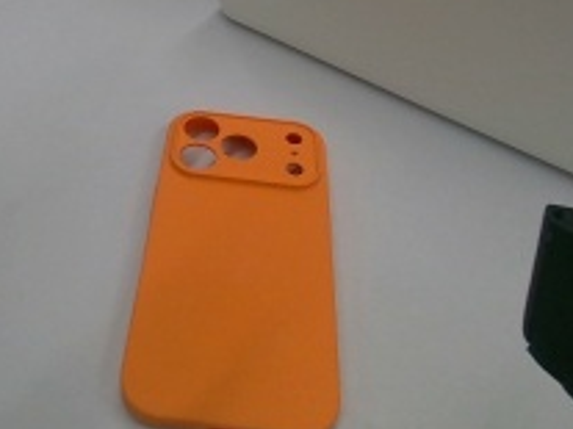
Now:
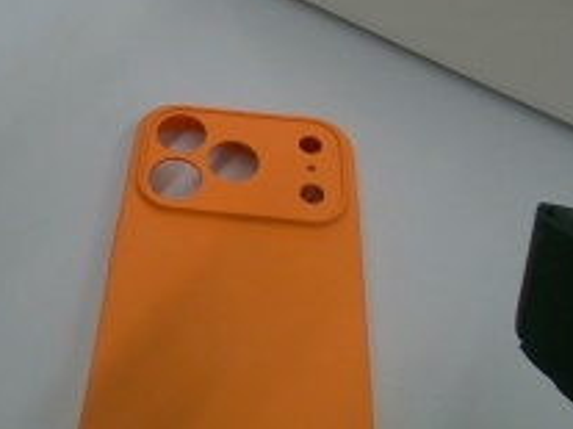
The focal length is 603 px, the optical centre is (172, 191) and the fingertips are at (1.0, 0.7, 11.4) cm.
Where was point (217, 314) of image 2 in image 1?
[228, 242]
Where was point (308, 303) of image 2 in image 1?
[291, 236]
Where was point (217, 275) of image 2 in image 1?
[228, 218]
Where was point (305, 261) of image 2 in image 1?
[290, 211]
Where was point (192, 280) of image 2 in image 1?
[211, 221]
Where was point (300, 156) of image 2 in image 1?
[286, 145]
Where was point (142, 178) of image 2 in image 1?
[175, 156]
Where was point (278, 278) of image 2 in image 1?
[270, 220]
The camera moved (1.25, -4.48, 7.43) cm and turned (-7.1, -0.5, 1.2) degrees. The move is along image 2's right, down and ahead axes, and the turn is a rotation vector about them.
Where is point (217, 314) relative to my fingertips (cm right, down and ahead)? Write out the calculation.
In image 1: (228, 242)
Lens distortion: small
Corrected for the turn = (228, 242) rotated by (7.1, 0.5, -1.2) degrees = (233, 166)
Disparity in y = 166 − 314 = -148 px
Pixels from centre = 166 − 191 = -25 px
Depth = (focal length × move down − pixels from centre × move ahead) ÷ disparity = (603 × (-4.48) − (-25) × 7.43) ÷ (-148) = (-2701.44 − (-185.75)) ÷ (-148) = -2515.69 ÷ (-148) = 17.0 cm
Right of the camera = (x − centre x) × depth ÷ focal length = (217 − 172) × 17.0 ÷ 603 = 1.3 cm
Down from the camera = (y − centre y) × depth ÷ focal length = (314 − 191) × 17.0 ÷ 603 = 3.5 cm
Offset = (right, down, depth) − fingertips = (1.3, 3.5, 17.0) − (1.0, 0.7, 11.4) = (0.3, 2.8, 5.6) cm
Is that point where the fingertips would close? no
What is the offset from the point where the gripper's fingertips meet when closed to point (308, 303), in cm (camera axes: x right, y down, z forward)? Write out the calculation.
In image 1: (291, 236)
Lens distortion: small
Corrected for the turn = (291, 236) rotated by (7.1, 0.5, -1.2) degrees = (296, 159)
Disparity in y = 159 − 303 = -144 px
Pixels from centre = 159 − 191 = -32 px
Depth = (focal length × move down − pixels from centre × move ahead) ÷ disparity = (603 × (-4.48) − (-32) × 7.43) ÷ (-144) = (-2701.44 − (-237.76)) ÷ (-144) = -2463.68 ÷ (-144) = 17.1 cm
Right of the camera = (x − centre x) × depth ÷ focal length = (308 − 172) × 17.1 ÷ 603 = 3.9 cm
Down from the camera = (y − centre y) × depth ÷ focal length = (303 − 191) × 17.1 ÷ 603 = 3.2 cm
Offset = (right, down, depth) − fingertips = (3.9, 3.2, 17.1) − (1.0, 0.7, 11.4) = (2.9, 2.5, 5.7) cm
Is that point where the fingertips would close? no
